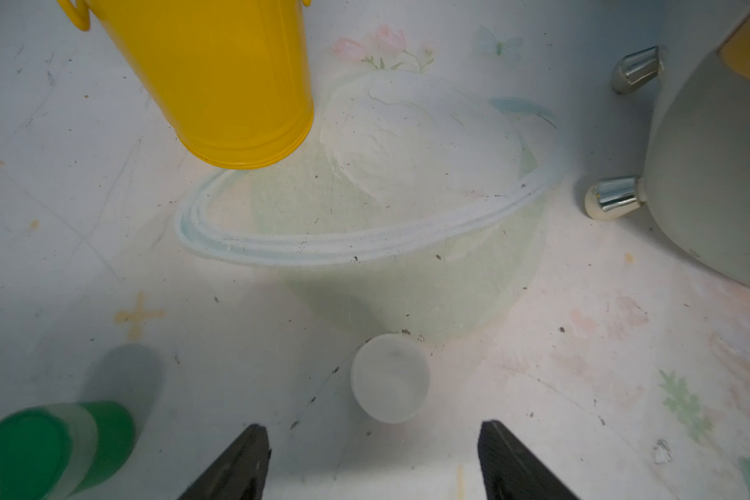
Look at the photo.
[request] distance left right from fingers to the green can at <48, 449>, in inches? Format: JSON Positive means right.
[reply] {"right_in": -4.5}
